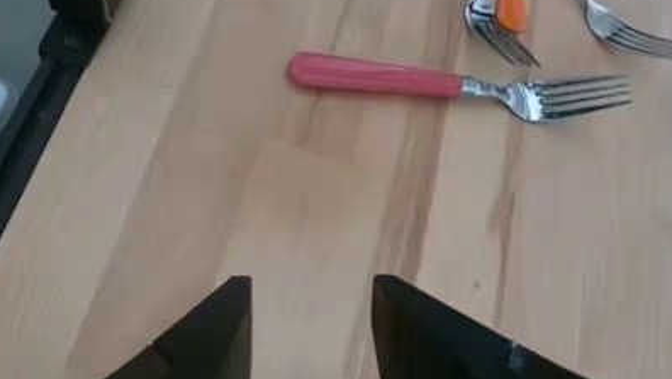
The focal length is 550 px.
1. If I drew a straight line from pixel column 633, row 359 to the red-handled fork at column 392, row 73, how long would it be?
Roughly 19.3 centimetres
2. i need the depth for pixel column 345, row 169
Roughly 28.2 centimetres
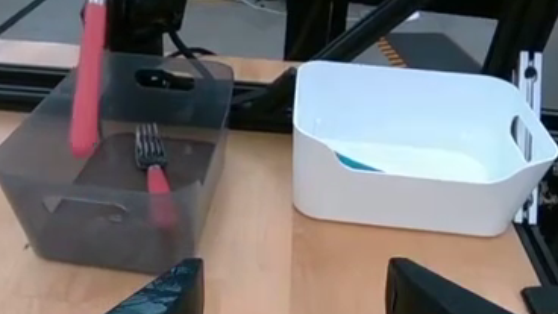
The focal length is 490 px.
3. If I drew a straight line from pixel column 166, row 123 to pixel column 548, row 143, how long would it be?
Roughly 32.8 centimetres
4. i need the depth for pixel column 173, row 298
Roughly 8.2 centimetres
